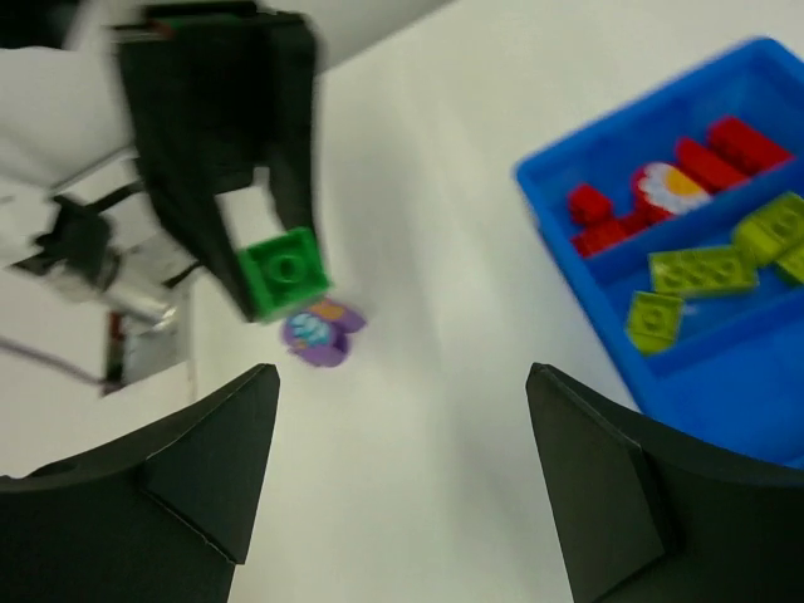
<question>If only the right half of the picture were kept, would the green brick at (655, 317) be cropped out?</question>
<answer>no</answer>
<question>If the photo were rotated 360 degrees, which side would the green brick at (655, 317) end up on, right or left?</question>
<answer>right</answer>
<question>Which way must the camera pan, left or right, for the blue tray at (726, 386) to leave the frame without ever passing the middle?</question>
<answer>left</answer>
